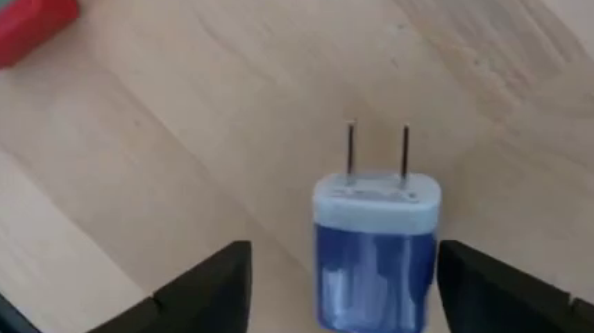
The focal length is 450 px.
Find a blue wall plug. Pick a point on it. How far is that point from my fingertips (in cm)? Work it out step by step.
Where the fingertips would meet: at (344, 257), depth ≈ 10.9 cm
Blue wall plug: at (375, 255), depth ≈ 9.6 cm
Ahead = object depth - fingertip depth = 9.6 - 10.9 = -1.3 cm
Right of the fingertips ≈ 0.5 cm
Down from the fingertips ≈ -0.2 cm
Total distance = sqrt(ahead^2 + right^2 + down^2) = sqrt((-1.3)^2 + 0.5^2 + (-0.2)^2) = 1.4 cm
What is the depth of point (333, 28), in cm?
11.8
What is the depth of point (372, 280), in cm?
9.7
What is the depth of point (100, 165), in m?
0.138
